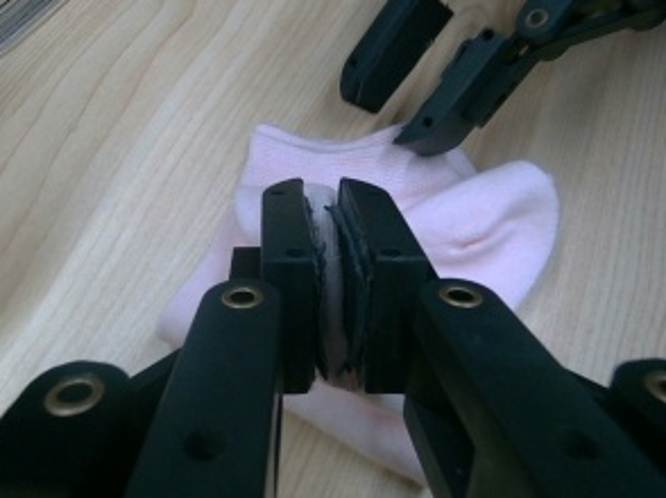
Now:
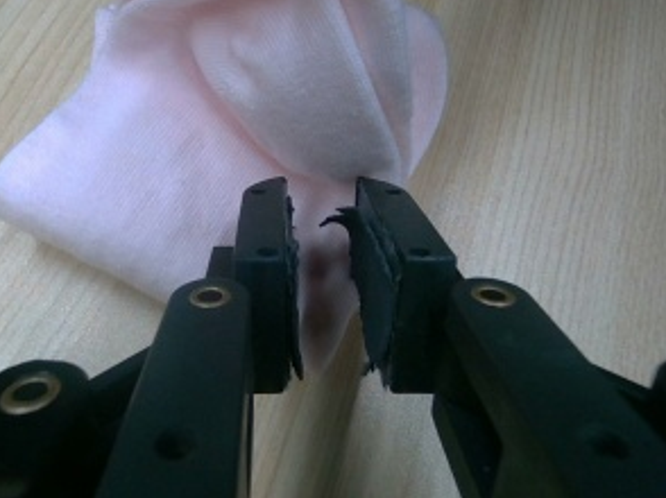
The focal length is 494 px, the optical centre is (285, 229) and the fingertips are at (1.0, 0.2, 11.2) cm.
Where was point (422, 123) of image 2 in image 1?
[527, 259]
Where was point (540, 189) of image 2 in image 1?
[628, 323]
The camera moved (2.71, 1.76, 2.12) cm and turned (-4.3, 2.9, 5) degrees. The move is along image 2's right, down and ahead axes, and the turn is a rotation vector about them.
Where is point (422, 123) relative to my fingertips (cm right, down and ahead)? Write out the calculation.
In image 1: (527, 259)
Lens distortion: small
Without the rotation = (527, 259) rotated by (4.3, -2.9, -5) degrees = (497, 202)
Shift in y = 202 − 123 = 79 px
Pixels from centre = 202 − 229 = -27 px
Depth = (focal length × move down − pixels from centre × move ahead) ÷ shift = (494 × 1.76 − (-27) × 2.12) ÷ 79 = (869.44 − (-57.24)) ÷ 79 = 926.68 ÷ 79 = 11.7 cm
Right of the camera = (x − centre x) × depth ÷ focal length = (422 − 285) × 11.7 ÷ 494 = 3.2 cm
Down from the camera = (y − centre y) × depth ÷ focal length = (123 − 229) × 11.7 ÷ 494 = -2.5 cm
Offset = (right, down, depth) − fingertips = (3.2, -2.5, 11.7) − (1.0, 0.2, 11.2) = (2.2, -2.7, 0.5) cm
If I closed now, would that point be between the fingertips? no
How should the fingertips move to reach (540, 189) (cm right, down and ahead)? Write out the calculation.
In image 1: (628, 323)
Lens distortion: small
Without the rotation = (628, 323) rotated by (4.3, -2.9, -5) degrees = (594, 255)
Shift in y = 255 − 189 = 66 px
Pixels from centre = 255 − 229 = 26 px
Depth = (focal length × move down − pixels from centre × move ahead) ÷ shift = (494 × 1.76 − 26 × 2.12) ÷ 66 = (869.44 − 55.12) ÷ 66 = 814.32 ÷ 66 = 12.3 cm
Right of the camera = (x − centre x) × depth ÷ focal length = (540 − 285) × 12.3 ÷ 494 = 6.3 cm
Down from the camera = (y − centre y) × depth ÷ focal length = (189 − 229) × 12.3 ÷ 494 = -1.0 cm
Offset = (right, down, depth) − fingertips = (6.3, -1.0, 12.3) − (1.0, 0.2, 11.2) = (5.3, -1.2, 1.1) cm
If I closed now, would that point be between the fingertips? no
